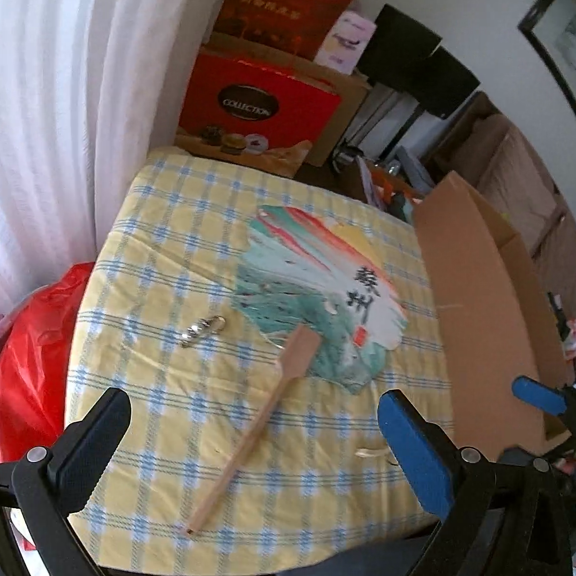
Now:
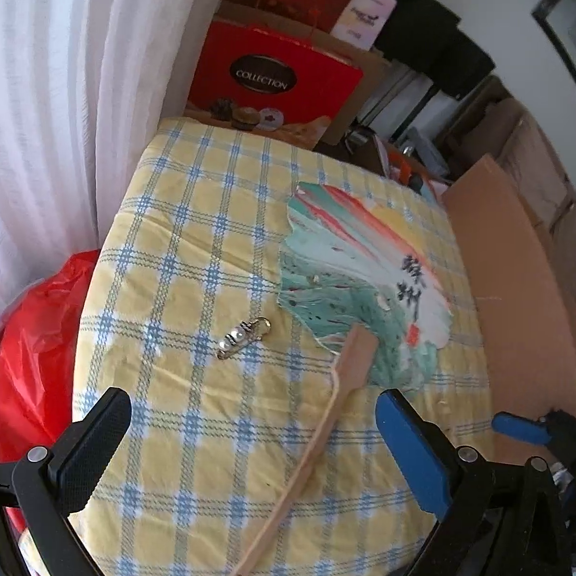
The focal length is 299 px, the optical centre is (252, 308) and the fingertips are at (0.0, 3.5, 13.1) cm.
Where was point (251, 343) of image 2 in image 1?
[209, 336]
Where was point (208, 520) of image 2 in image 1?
[166, 477]
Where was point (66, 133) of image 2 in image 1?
[70, 165]
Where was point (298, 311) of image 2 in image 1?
[248, 311]
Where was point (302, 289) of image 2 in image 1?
[254, 294]
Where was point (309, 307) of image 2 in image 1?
[258, 309]
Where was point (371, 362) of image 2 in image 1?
[313, 357]
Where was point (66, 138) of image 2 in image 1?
[69, 169]
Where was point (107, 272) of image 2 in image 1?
[100, 278]
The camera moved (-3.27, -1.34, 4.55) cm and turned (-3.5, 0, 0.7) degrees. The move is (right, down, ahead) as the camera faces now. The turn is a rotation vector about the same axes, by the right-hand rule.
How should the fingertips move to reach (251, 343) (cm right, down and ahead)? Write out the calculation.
Match in image 1: (209, 336)
Lens distortion: small
Corrected for the turn = (209, 336) rotated by (3.5, 0, -0.7) degrees = (209, 318)
Parallax in x = 209 - 251 = -42 px
Pixels from centre = 209 - 252 = -43 px
Depth = (focal length * move right - pixels from centre * move ahead) / parallax = (299 * (-3.27) - (-43) * 4.55) / (-42) = (-977.73 - (-195.65)) / (-42) = -782.08 / (-42) = 18.6 cm
Right of the camera = (x - centre x) * depth / focal length = (251 - 252) * 18.6 / 299 = -0.1 cm
Down from the camera = (y - centre y) * depth / focal length = (343 - 308) * 18.6 / 299 = 2.2 cm
Offset = (right, down, depth) - fingertips = (-0.1, 2.2, 18.6) - (0.0, 3.5, 13.1) = (-0.1, -1.3, 5.5) cm
Would the fingertips close on that exact spot? no
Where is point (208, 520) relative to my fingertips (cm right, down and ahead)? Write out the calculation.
Match in image 1: (166, 477)
Lens distortion: too large to triangulate
Estimated depth: about 13.3 cm
Right of the camera: about -2.4 cm
Down from the camera: about 11.7 cm
Offset = (right, down, depth) - fingertips = (-2.4, 11.7, 13.3) - (0.0, 3.5, 13.1) = (-2.4, 8.2, 0.2) cm
Would the fingertips close on that exact spot? no
